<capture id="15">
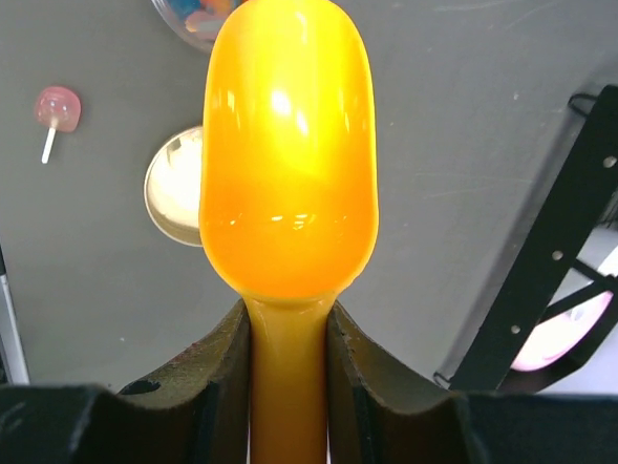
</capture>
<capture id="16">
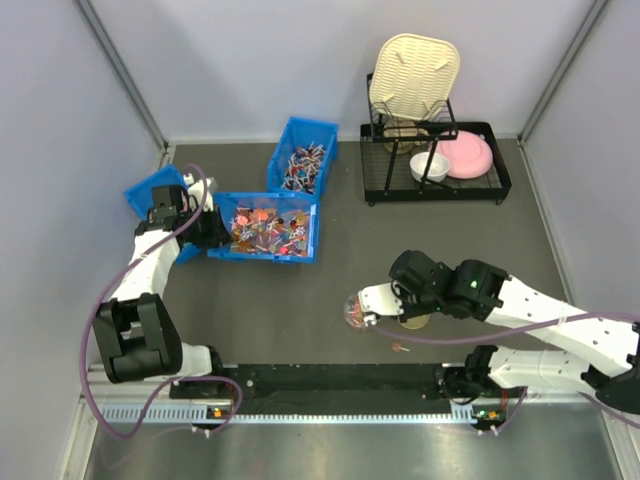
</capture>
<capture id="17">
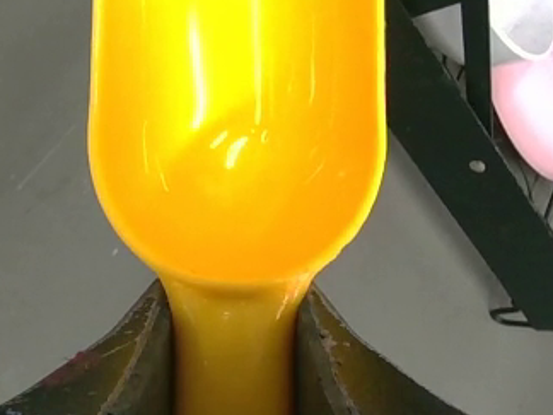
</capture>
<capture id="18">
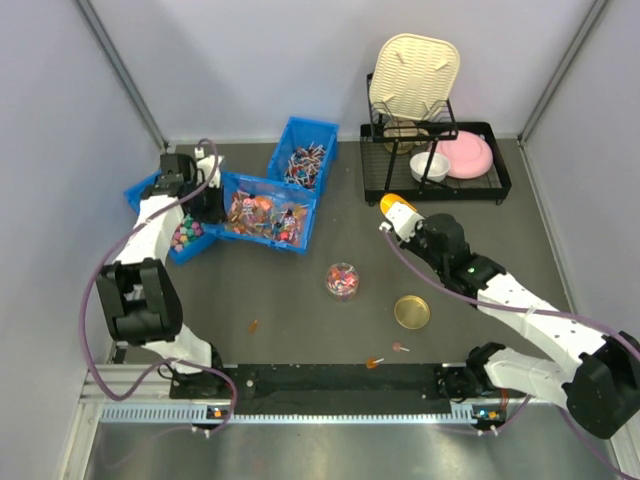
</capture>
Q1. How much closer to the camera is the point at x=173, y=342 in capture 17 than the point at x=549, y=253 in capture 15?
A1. 29.2 centimeters

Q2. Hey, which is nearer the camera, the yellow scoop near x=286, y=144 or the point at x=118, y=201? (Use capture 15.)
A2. the yellow scoop near x=286, y=144

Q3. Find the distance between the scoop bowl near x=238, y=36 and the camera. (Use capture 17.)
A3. 12.6 centimeters

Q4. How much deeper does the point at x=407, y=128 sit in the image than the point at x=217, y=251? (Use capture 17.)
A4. 23.7 centimeters

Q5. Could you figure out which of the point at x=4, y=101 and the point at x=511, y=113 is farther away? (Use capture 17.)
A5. the point at x=511, y=113

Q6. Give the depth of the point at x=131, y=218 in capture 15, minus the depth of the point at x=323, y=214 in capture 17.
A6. 14.1 centimeters

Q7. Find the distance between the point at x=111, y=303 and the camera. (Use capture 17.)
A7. 28.7 centimeters

